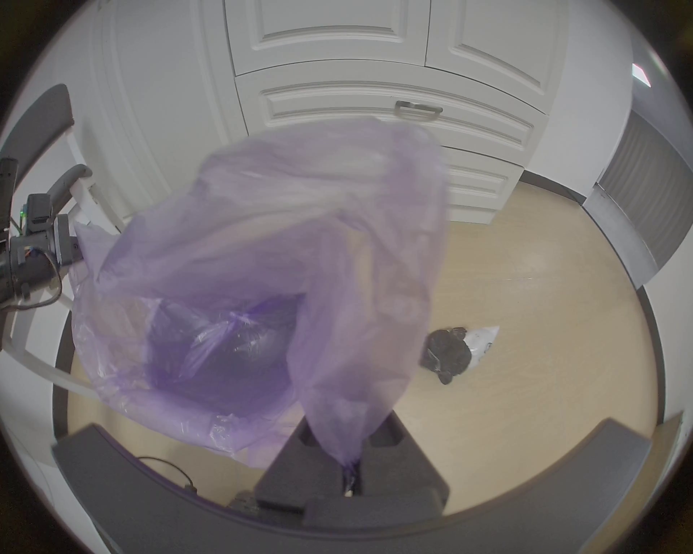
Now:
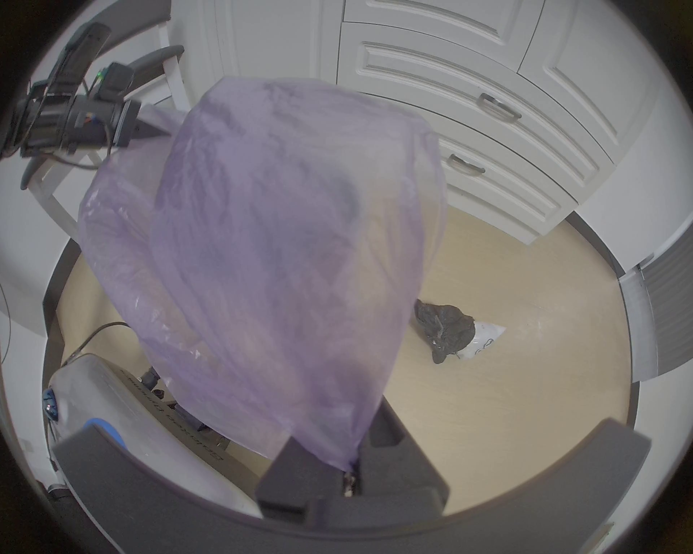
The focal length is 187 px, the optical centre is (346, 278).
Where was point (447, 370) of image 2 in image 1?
[459, 386]
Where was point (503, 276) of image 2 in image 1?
[477, 267]
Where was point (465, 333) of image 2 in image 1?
[462, 358]
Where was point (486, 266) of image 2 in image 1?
[458, 265]
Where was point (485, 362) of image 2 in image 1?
[491, 359]
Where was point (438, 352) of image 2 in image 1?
[444, 375]
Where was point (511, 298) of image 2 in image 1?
[492, 285]
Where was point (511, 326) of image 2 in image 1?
[503, 312]
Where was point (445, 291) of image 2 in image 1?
[429, 310]
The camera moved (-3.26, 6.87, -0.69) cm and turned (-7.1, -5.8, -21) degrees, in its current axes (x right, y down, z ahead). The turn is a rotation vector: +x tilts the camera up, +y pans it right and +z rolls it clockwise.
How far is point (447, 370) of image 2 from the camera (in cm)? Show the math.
In image 1: (459, 386)
Lens distortion: too large to triangulate
Estimated depth: about 34.4 cm
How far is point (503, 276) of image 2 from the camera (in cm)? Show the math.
In image 1: (477, 267)
Lens distortion: too large to triangulate
Estimated depth: about 46.5 cm
